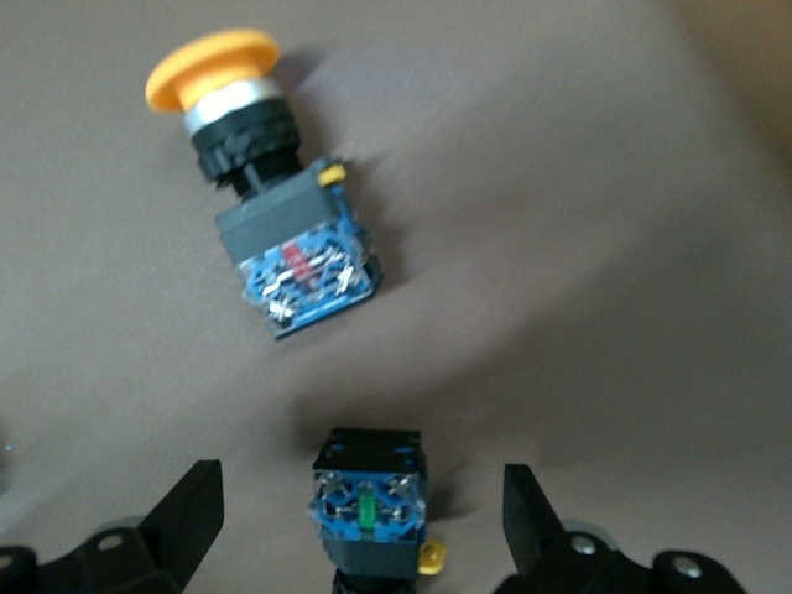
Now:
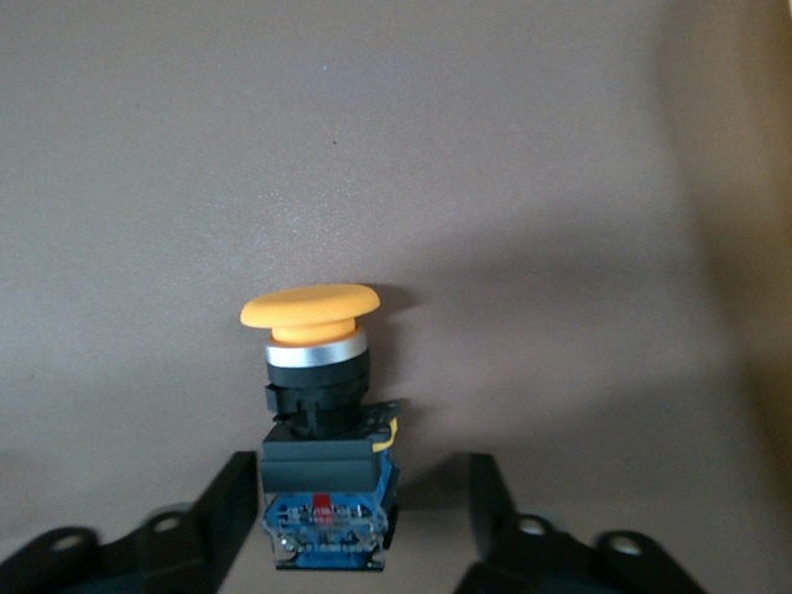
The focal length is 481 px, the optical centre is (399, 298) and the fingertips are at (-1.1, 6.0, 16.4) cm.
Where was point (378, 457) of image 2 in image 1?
[332, 197]
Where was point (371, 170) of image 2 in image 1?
out of view
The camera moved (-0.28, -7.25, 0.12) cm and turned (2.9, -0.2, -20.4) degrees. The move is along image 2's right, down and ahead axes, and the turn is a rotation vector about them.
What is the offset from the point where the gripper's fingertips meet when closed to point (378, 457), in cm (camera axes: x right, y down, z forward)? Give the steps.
Same point in image 1: (332, 197)
Lens distortion: small
With the camera's turn undone = (332, 197) rotated by (-2.9, 0.2, 20.4) degrees = (369, 205)
Disparity in y = 205 − 457 = -252 px
Pixels from centre = 205 − 298 = -93 px
Depth = (focal length × move down − pixels from centre × move ahead) ÷ disparity = (481 × (-7.25) − (-93) × 0.12) ÷ (-252) = (-3487.25 − (-11.16)) ÷ (-252) = -3476.09 ÷ (-252) = 13.8 cm
Right of the camera = (x − centre x) × depth ÷ focal length = (378 − 399) × 13.8 ÷ 481 = -0.6 cm
Down from the camera = (y − centre y) × depth ÷ focal length = (457 − 298) × 13.8 ÷ 481 = 4.6 cm
From the fingertips = (right, down, depth) − fingertips = (-0.6, 4.6, 13.8) − (-1.1, 6.0, 16.4) = (0.5, -1.4, -2.6) cm
Between the fingers? maybe
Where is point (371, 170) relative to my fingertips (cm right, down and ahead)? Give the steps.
Same point in image 1: out of view, so can't triangulate
Depth ≈ 15.0 cm
Right of the camera = (x − centre x) × depth ÷ focal length = (371 − 399) × 15.0 ÷ 481 = -0.9 cm
Down from the camera = (y − centre y) × depth ÷ focal length = (170 − 298) × 15.0 ÷ 481 = -4.0 cm
From the fingertips = (right, down, depth) − fingertips = (-0.9, -4.0, 15.0) − (-1.1, 6.0, 16.4) = (0.2, -10.0, -1.4) cm
Between the fingers? no
